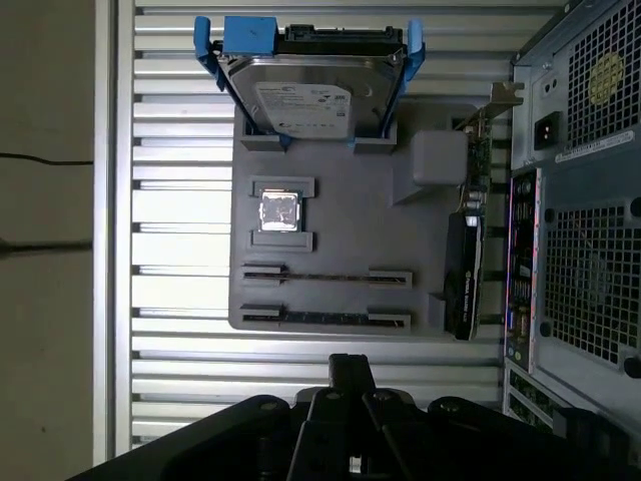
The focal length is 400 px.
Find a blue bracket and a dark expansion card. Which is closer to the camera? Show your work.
Blue bracket: at (251, 34), depth ≈ 19.9 cm
Dark expansion card: at (463, 282), depth ≈ 27.8 cm
Depths: 19.9 < 27.8
Answer: blue bracket
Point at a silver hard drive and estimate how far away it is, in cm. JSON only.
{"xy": [305, 95], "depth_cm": 24.7}
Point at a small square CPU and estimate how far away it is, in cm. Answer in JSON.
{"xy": [278, 212], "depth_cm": 34.0}
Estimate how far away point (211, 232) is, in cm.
36.0
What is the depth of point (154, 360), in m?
0.366
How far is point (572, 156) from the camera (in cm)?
25.6
